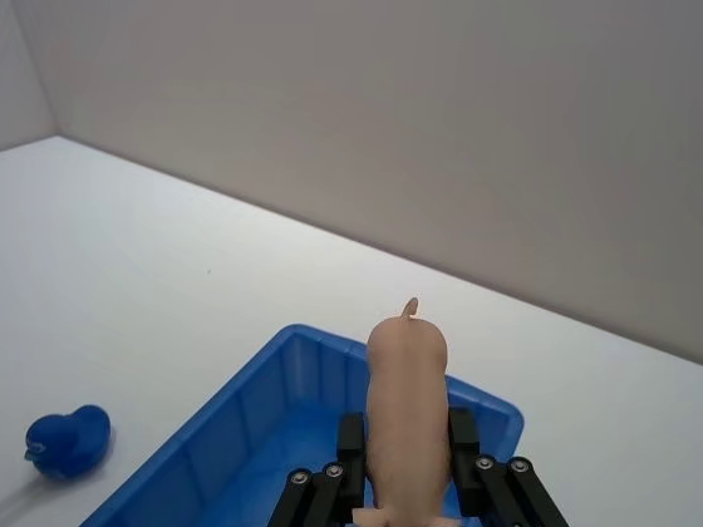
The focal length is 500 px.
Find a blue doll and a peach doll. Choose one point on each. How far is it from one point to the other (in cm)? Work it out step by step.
Blue doll: pixel (69, 442), depth ≈ 31.6 cm
Peach doll: pixel (404, 375), depth ≈ 16.6 cm
Difference in the image plane ≈ 22.2 cm
Depth difference = 31.6 - 16.6 = 15.0 cm
Total distance = sqrt(difference in the image plane^2 + depth difference^2) = sqrt(22.2^2 + 15.0^2) = 26.8 cm
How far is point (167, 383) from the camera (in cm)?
40.2
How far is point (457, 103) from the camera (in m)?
0.446
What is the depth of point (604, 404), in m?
0.409
